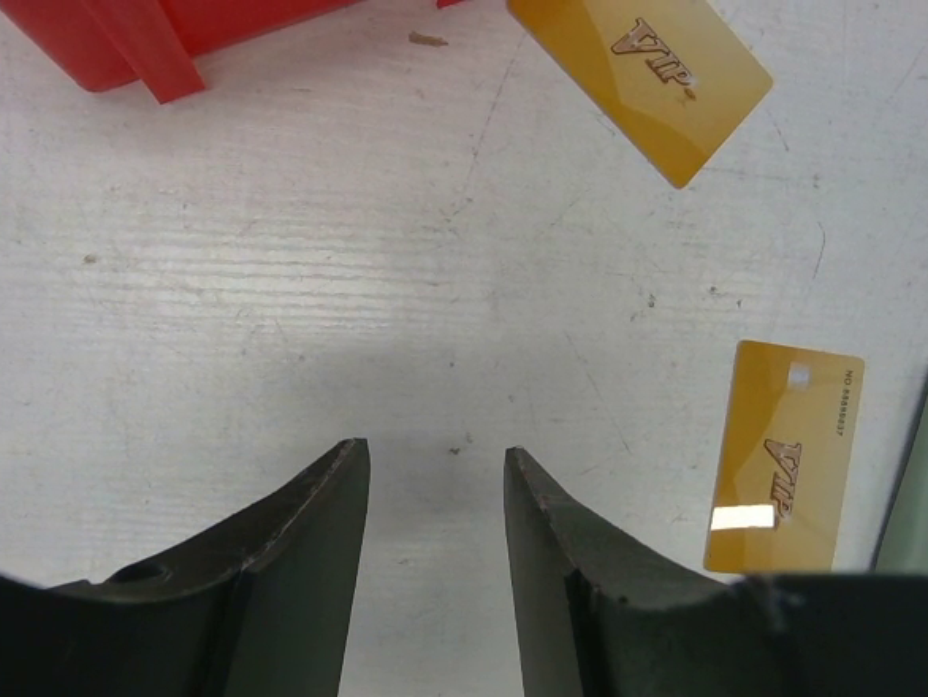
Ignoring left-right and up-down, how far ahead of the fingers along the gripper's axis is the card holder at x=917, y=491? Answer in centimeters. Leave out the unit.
3.6
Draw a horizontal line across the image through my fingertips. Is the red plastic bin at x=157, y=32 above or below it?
above
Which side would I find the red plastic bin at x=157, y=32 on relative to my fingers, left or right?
left
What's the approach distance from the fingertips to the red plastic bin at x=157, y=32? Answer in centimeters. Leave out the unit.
7.4
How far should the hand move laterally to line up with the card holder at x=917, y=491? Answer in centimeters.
17.7 to the right
